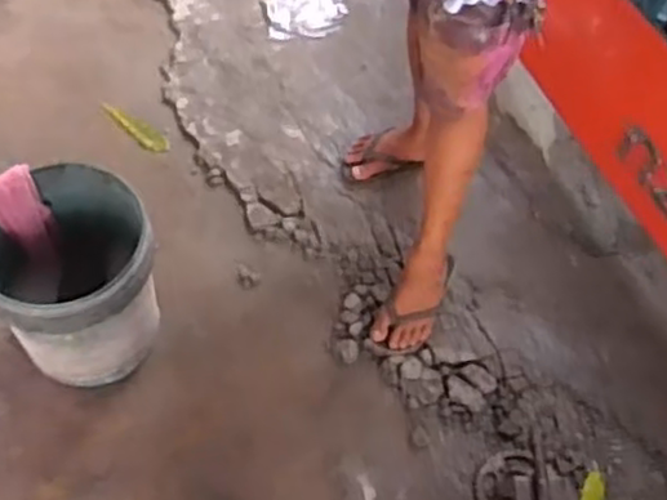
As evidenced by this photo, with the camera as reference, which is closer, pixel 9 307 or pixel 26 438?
pixel 9 307

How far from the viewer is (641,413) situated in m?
1.749

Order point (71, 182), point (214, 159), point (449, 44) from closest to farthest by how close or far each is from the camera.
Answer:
point (449, 44) → point (71, 182) → point (214, 159)

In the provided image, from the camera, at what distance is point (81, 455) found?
5.363 ft

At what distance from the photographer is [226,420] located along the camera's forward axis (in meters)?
1.678

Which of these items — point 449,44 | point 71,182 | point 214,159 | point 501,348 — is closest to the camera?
point 449,44

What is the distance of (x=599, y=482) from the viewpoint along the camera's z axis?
1.664 meters

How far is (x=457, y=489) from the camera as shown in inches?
64.78

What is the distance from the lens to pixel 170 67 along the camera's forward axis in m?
2.263

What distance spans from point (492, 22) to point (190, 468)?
0.936 metres

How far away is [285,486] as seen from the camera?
5.235 ft

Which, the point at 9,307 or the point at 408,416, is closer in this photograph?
the point at 9,307

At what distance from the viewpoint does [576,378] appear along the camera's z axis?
5.930ft

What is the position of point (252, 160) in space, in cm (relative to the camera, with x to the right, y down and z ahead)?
(-18.7, -20.7, 204.4)

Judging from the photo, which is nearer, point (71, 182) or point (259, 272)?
point (71, 182)

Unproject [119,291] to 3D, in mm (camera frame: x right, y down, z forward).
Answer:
(-368, 72, 1519)

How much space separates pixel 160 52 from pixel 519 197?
0.989 m

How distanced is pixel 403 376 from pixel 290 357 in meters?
0.229

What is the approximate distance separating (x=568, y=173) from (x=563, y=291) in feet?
1.086

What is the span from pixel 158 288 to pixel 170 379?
0.724 feet

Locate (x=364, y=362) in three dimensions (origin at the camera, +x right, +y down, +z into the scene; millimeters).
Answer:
(62, 225, 1773)

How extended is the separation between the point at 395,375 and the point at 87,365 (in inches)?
23.40

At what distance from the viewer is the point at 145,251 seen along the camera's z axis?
5.016ft
